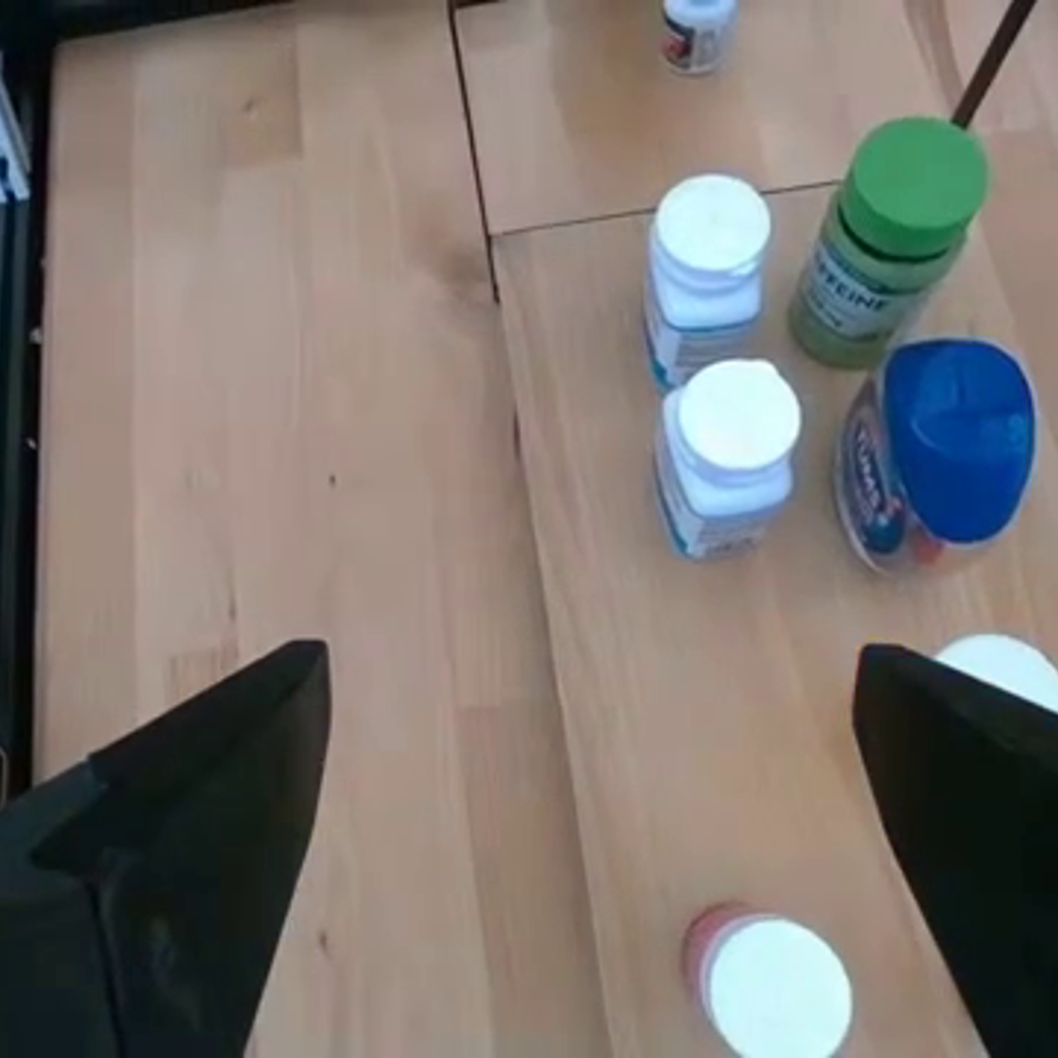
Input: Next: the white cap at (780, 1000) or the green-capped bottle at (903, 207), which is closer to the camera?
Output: Closer: the white cap
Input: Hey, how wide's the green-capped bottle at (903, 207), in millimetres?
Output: Probably around 45 millimetres.
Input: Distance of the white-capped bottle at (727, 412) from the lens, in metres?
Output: Looks like 0.308 metres.
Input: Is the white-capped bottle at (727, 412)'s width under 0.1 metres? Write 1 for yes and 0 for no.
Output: 1
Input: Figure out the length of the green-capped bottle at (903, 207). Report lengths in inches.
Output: Estimated 3.9 inches.
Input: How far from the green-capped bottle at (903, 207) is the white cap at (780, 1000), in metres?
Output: Estimated: 0.248 metres.
